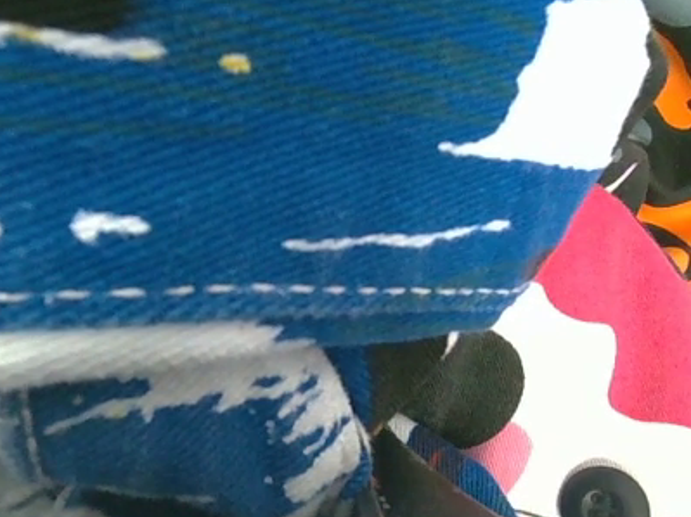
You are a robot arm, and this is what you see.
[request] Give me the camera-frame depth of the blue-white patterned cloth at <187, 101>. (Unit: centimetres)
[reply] Approximately 5.0 cm
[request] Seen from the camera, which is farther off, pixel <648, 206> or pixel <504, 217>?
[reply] Pixel <648, 206>
